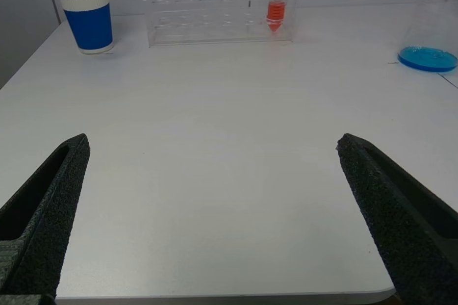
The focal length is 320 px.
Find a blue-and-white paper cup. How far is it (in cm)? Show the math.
Location: (89, 16)
Endpoints: (68, 20), (110, 16)
Apparent size = sqrt((110 - 68)**2 + (20 - 16)**2) = 42 px
True size ~ 6.6 cm
Distance = focal length * true size / apparent size = 320 * 6.6 / 42 = 50.3 cm
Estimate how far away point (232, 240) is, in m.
0.24
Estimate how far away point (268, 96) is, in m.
0.40
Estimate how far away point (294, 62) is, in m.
0.46
